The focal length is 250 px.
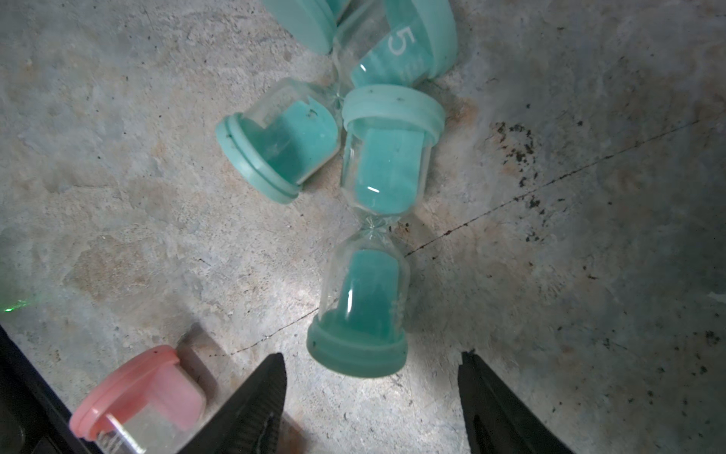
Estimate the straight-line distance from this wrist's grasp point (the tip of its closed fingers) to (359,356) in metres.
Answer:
0.006

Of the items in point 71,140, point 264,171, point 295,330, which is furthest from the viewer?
point 71,140

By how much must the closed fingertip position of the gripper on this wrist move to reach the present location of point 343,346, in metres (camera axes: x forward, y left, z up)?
(0.003, 0.010, 0.007)

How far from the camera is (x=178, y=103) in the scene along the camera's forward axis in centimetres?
15.2

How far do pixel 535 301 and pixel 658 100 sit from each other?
0.337 feet

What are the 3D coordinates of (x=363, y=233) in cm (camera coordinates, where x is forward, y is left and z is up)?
(13.3, 0.2, -0.4)

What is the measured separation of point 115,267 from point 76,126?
8.9 centimetres

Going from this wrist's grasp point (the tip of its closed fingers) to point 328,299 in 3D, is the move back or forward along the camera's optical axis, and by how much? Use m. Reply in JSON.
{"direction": "forward", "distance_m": 0.041}

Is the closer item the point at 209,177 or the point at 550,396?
the point at 550,396

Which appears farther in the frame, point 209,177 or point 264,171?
point 209,177

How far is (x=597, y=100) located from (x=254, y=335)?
208 millimetres

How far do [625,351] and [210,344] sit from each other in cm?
21.4

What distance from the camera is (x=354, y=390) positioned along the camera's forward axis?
0.14m

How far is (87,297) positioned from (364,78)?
0.690 ft

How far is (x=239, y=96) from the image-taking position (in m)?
0.15

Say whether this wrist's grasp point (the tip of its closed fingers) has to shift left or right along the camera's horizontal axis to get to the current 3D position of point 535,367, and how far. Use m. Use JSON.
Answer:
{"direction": "right", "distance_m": 0.081}

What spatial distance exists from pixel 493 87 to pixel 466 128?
22 millimetres

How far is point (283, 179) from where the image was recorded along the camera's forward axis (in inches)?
4.41

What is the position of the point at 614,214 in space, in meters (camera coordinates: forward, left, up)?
(0.119, -0.115, 0.004)

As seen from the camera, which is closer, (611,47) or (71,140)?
(611,47)

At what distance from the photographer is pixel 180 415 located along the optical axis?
0.13 m

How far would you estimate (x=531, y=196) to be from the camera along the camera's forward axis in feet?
0.41

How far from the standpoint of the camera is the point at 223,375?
14.7cm

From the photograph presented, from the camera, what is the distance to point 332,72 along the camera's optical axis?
0.453ft

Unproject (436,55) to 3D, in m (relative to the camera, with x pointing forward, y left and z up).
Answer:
(0.108, -0.029, 0.066)

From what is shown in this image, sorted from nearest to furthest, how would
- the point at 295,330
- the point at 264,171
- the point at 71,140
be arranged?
the point at 264,171, the point at 295,330, the point at 71,140

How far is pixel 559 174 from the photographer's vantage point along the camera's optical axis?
12.2 cm
